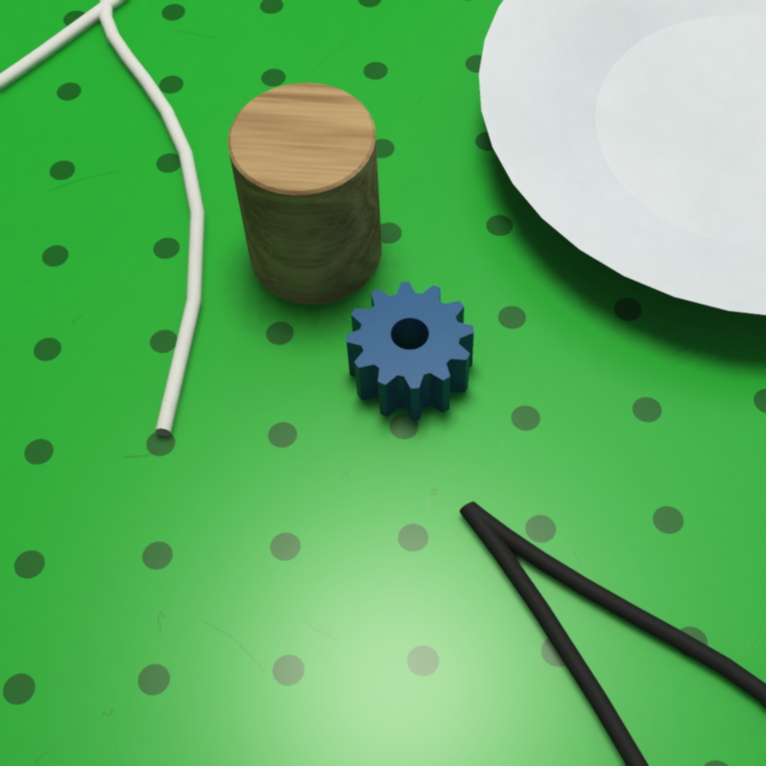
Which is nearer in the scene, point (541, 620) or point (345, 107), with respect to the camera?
point (541, 620)

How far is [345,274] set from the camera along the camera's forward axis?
37.6 cm

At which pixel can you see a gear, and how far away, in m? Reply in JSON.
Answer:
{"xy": [414, 368], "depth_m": 0.352}

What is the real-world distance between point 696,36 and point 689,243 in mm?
87

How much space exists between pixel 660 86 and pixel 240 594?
209 mm

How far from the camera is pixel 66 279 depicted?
39.3 cm

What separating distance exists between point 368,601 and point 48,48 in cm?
22.1

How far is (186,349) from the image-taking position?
1.227 ft

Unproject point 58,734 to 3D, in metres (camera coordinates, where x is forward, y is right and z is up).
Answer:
(0.322, -0.079, -0.085)

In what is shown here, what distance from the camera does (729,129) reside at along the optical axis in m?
0.410

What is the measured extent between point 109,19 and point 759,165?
0.712ft

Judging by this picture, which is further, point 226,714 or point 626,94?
point 626,94

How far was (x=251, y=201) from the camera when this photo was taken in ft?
1.158

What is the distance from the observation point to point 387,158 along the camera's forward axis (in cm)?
41.3

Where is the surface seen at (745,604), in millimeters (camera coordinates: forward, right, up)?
(333, 91, -56)

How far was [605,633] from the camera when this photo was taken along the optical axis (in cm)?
33.1

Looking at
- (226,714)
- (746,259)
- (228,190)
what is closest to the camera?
(226,714)

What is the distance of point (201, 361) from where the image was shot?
0.376 meters
